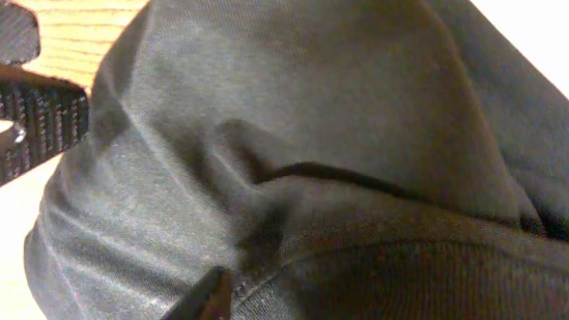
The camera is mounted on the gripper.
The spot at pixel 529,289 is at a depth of three inches.
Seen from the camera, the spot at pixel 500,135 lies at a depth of four inches.
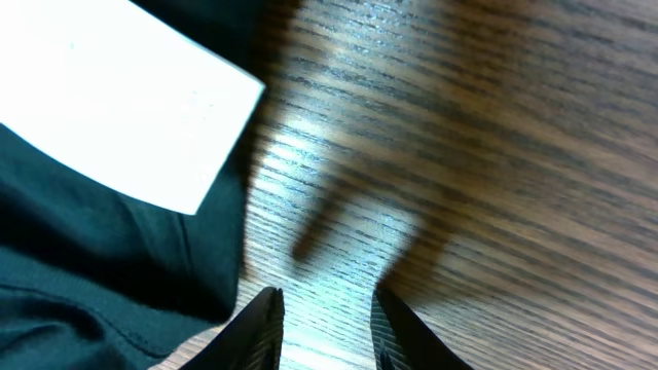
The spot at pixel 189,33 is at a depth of three inches.
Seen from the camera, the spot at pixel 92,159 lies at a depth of three inches.
